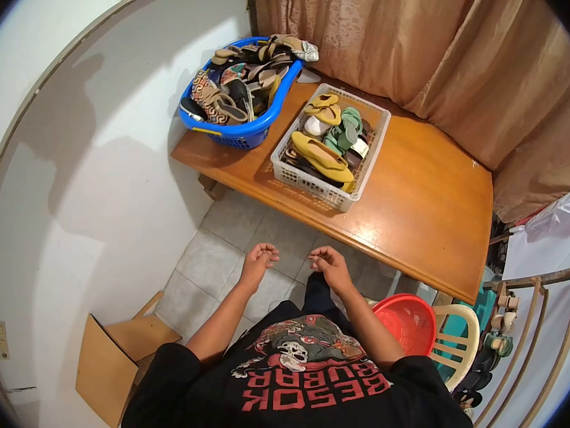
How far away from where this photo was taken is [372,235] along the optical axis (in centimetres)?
76.2

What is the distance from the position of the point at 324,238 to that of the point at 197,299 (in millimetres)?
1016

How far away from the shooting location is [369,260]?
1384 mm

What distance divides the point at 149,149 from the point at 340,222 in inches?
33.52

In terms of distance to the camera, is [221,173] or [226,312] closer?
[226,312]

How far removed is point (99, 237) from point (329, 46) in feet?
4.34

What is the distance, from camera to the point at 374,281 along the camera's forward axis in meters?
1.38

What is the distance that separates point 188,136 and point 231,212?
2.560 ft

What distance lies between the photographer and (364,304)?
0.46 m

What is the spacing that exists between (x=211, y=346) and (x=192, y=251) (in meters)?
1.24

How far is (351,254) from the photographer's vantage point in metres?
1.46

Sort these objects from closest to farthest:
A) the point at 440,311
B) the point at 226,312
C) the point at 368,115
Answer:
the point at 226,312
the point at 440,311
the point at 368,115

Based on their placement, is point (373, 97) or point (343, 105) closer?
point (343, 105)

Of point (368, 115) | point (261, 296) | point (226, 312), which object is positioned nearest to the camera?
point (226, 312)

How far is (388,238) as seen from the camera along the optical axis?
75.8 cm

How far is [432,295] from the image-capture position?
1.32m

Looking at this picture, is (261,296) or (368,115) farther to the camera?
(261,296)

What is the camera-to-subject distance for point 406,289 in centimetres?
140.7

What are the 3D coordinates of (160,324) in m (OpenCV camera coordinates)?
(-0.923, 0.824, 1.284)

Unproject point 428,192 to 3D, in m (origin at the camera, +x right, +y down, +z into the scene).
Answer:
(0.614, -0.092, 0.793)

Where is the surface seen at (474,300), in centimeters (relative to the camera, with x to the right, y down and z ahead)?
(86.0, 39.4, 65.7)

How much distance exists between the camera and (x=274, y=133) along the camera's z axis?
893 millimetres

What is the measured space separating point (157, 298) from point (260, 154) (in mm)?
1350
